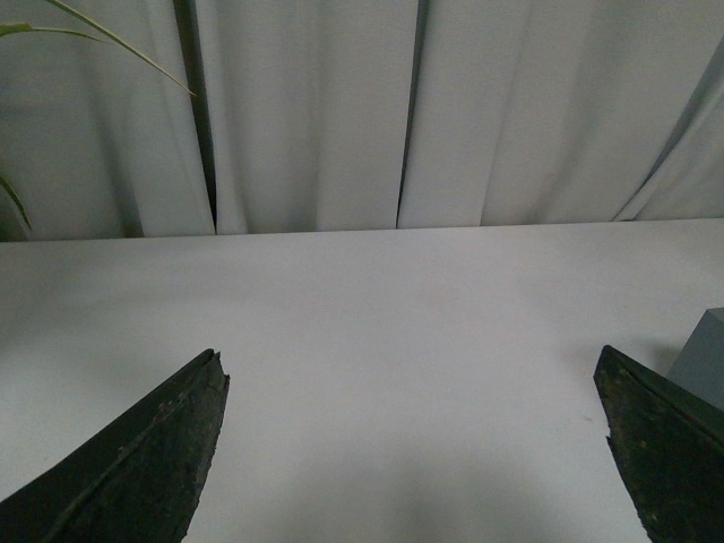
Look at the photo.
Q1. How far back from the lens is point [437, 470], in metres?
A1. Approximately 0.290 m.

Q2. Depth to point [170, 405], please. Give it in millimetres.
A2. Depth: 77 mm.

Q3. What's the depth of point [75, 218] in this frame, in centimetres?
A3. Approximately 50.0 cm.

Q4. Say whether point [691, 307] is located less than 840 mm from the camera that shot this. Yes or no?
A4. yes

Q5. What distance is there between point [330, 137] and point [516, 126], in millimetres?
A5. Somewhere around 202 mm.

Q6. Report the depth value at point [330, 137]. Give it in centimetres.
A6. Roughly 47.0 cm from the viewpoint.

